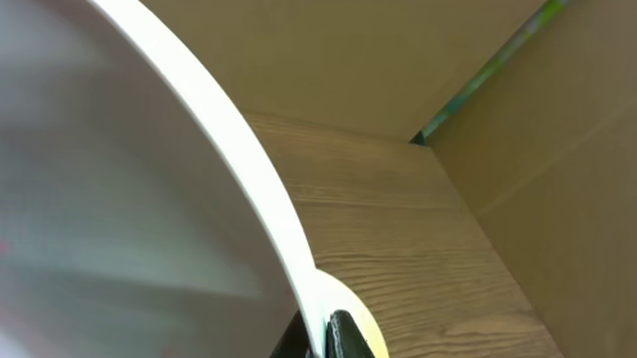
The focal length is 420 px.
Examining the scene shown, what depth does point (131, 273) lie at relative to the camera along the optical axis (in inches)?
5.21

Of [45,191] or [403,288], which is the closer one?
[45,191]

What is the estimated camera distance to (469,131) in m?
0.82

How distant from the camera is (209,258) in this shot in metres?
0.12

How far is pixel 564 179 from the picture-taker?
2.213 ft

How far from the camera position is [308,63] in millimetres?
623

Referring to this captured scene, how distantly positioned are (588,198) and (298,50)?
0.50m

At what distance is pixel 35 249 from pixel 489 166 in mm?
764

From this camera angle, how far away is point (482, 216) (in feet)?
2.58

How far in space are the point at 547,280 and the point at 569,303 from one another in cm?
4.6

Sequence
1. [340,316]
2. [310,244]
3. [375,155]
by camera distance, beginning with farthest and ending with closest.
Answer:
[375,155]
[310,244]
[340,316]

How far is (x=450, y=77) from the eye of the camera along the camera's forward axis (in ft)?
2.47

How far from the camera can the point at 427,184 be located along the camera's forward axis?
0.79m

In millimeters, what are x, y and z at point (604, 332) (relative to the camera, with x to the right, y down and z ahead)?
(432, 233, 620)

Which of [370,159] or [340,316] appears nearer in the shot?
[340,316]

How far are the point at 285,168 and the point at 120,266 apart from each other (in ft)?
1.55

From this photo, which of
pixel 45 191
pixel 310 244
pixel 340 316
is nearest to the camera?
pixel 340 316

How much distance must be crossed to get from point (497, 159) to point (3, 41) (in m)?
0.78

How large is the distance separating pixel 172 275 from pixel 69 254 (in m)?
0.04

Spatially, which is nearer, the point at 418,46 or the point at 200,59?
the point at 200,59

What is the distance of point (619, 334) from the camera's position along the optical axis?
0.60m

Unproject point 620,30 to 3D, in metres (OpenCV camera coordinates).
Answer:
(0.458, -0.226, 0.622)

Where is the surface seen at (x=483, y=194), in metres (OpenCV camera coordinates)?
(0.313, 0.029, 0.785)
